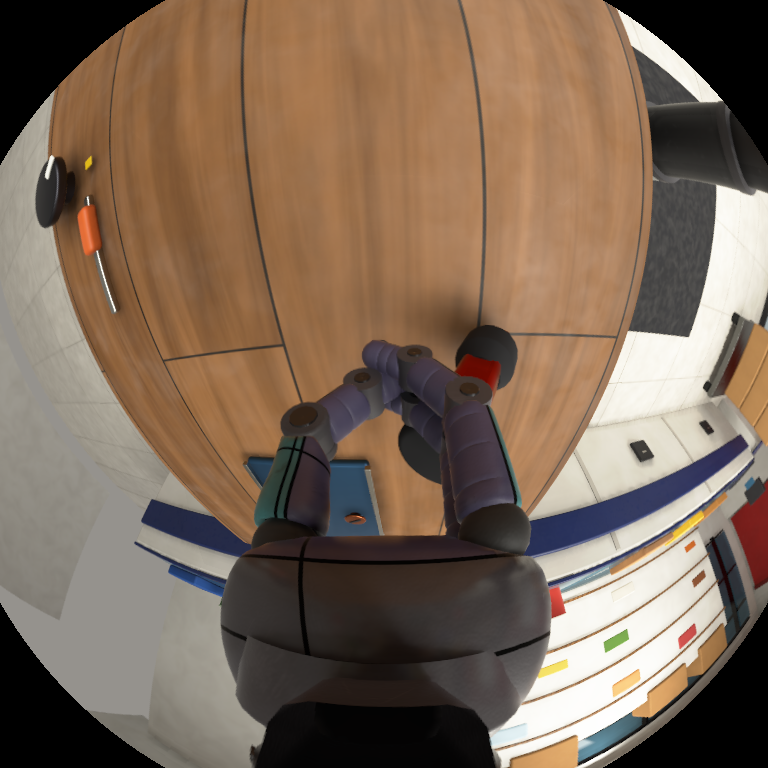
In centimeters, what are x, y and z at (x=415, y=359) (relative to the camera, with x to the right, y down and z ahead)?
(0.9, -0.7, 7.4)

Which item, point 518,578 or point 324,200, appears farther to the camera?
point 324,200

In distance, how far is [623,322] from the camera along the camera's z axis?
160mm

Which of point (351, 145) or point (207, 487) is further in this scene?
point (207, 487)

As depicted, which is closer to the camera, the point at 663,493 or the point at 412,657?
the point at 412,657

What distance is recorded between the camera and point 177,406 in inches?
9.05

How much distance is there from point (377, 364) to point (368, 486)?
0.710 ft

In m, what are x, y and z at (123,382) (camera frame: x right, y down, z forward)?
(-0.316, -0.002, 0.213)

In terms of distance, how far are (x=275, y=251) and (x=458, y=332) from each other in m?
0.13

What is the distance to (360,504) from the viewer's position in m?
0.30

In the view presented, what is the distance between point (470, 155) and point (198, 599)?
351.9 cm

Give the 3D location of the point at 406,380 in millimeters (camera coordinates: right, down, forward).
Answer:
(6, -1, 76)

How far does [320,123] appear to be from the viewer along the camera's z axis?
3.80 inches

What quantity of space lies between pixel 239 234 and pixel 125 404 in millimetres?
297

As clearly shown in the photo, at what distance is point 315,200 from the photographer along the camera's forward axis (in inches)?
4.99

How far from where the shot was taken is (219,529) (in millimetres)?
998

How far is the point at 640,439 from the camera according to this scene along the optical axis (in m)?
1.19

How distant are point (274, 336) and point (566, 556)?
1327 mm

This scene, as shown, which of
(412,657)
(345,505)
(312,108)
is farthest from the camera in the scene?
(345,505)

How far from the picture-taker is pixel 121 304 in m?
0.16

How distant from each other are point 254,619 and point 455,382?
62 mm

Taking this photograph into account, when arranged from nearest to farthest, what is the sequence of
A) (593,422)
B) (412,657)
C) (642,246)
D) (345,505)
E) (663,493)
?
(412,657)
(642,246)
(345,505)
(663,493)
(593,422)

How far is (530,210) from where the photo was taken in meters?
0.12
